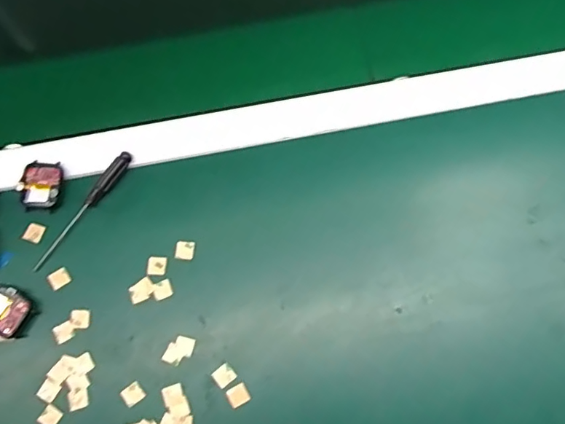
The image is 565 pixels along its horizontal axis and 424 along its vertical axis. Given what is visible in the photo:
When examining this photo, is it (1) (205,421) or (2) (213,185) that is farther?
(2) (213,185)

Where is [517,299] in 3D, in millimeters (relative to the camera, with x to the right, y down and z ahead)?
(205, 77, 419)

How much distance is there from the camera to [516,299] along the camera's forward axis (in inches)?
16.48

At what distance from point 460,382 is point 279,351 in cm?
15.6

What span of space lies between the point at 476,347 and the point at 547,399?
0.229 ft

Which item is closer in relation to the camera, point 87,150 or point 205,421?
point 205,421

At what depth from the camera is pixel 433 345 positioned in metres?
0.417

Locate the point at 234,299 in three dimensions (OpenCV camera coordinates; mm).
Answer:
(-43, 78, 434)

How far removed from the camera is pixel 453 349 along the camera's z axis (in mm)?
415

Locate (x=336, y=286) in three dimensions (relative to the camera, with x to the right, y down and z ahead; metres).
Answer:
(0.048, 0.067, 0.434)

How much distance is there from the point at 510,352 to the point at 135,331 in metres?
0.326

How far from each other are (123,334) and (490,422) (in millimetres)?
321

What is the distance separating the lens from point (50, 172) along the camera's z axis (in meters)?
0.466

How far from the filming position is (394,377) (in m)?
0.413

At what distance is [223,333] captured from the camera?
0.427 metres

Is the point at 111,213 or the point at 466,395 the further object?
the point at 111,213

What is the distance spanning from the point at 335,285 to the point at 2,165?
332 millimetres

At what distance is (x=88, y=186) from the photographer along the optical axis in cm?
46.4

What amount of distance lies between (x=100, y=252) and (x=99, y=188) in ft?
0.196

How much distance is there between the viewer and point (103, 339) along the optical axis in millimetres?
431

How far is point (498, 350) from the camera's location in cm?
41.2
